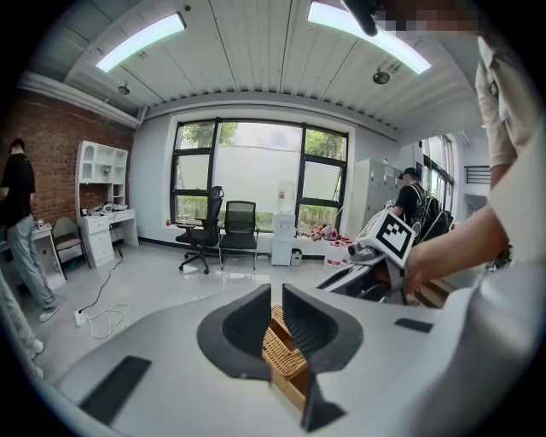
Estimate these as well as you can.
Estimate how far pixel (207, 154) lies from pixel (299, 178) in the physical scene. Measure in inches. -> 72.8 in.
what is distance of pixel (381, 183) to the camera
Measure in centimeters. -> 168.5 cm.
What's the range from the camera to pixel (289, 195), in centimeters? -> 187.8 cm.
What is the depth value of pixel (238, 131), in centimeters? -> 217.9 cm.
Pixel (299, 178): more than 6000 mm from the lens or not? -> No.
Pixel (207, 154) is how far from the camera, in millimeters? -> 2226 mm.
